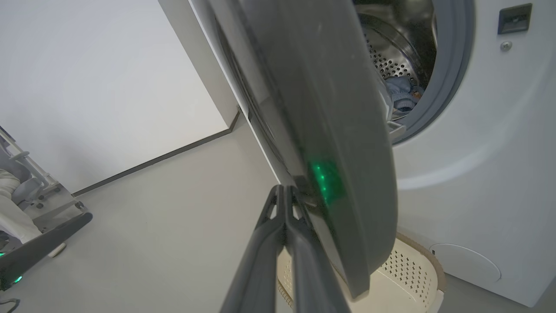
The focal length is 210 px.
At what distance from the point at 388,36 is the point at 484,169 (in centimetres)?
43.8

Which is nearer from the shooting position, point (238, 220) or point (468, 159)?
point (468, 159)

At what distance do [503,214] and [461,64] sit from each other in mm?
199

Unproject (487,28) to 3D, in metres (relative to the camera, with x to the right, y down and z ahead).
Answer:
(0.197, -0.119, 0.187)

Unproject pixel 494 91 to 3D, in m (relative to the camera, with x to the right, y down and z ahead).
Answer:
(0.224, -0.065, 0.207)

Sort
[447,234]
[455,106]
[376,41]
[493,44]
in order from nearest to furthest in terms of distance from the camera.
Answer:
1. [493,44]
2. [455,106]
3. [447,234]
4. [376,41]

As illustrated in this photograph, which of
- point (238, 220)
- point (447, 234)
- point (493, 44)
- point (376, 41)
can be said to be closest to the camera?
point (493, 44)

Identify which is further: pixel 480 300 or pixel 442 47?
pixel 480 300

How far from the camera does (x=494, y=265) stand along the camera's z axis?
0.304m

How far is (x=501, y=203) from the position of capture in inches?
9.88

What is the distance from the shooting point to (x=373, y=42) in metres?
0.563

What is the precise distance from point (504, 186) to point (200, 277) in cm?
70.9

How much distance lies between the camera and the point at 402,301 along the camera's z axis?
0.402 meters

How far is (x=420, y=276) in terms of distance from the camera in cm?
35.6

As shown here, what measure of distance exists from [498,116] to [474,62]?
6.3cm

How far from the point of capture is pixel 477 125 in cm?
23.3

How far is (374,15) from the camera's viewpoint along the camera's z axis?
1.743 feet

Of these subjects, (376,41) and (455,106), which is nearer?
(455,106)

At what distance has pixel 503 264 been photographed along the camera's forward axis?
294 millimetres

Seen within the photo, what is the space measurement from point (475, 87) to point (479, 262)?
287 millimetres

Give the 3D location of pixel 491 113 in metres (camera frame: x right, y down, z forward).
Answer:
(0.231, -0.044, 0.217)

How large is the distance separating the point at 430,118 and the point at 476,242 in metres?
0.211

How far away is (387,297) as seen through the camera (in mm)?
421
